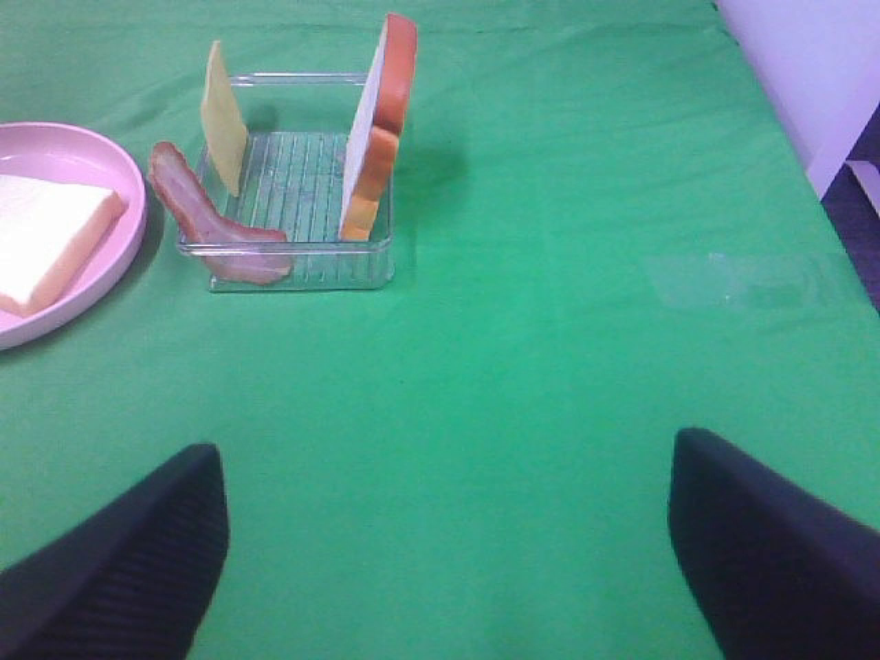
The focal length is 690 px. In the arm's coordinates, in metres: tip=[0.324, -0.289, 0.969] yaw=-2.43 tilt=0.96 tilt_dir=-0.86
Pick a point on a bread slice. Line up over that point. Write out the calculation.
Bread slice: pixel (374, 138)
Spot straight below the gripper: below the image
Gap right in the image ~ -0.032 m
Gap up in the image ~ 0.278 m
Image right, in the arm's axes = (cos(yaw), sin(yaw)) = (cos(-2.43), sin(-2.43)) = (-0.757, -0.653)
Image up, in the arm's axes = (-sin(yaw), cos(yaw)) = (0.653, -0.757)
Move = gap right * image right + gap up * image up = -0.032 * (-0.757, -0.653) + 0.278 * (0.653, -0.757) = (0.206, -0.190) m
New position = tip + move = (0.324, -0.289) + (0.206, -0.190) = (0.530, -0.479) m
Length of the move = sqrt(0.206**2 + (-0.190)**2) = 0.280 m
Lined up before moving (within 0.02 m)? 0.280 >= 0.02, so no
